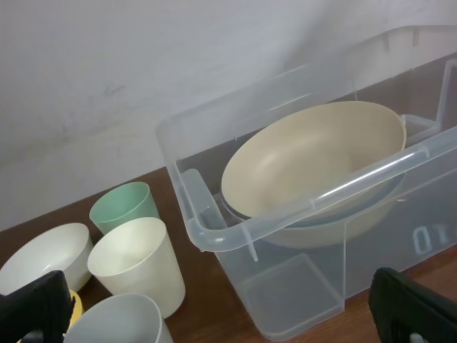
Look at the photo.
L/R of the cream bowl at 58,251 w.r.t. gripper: left
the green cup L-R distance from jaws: left 140 millimeters
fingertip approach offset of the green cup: 271 millimeters
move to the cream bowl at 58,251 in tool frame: left 234 millimeters; down 219 millimeters; forward 278 millimeters
